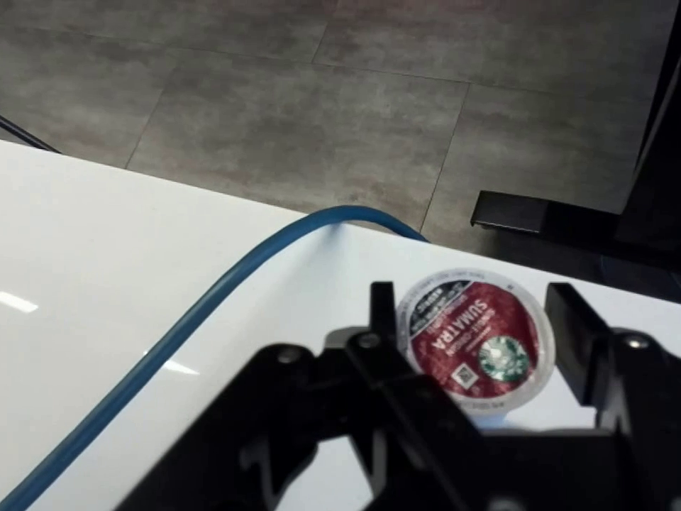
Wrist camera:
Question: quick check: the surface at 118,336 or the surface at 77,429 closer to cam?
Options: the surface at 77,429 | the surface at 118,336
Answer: the surface at 77,429

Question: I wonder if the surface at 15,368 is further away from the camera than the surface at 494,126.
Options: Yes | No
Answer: No

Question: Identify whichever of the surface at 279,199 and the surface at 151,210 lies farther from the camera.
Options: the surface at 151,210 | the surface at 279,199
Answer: the surface at 279,199

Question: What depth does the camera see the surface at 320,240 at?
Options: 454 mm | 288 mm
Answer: 288 mm

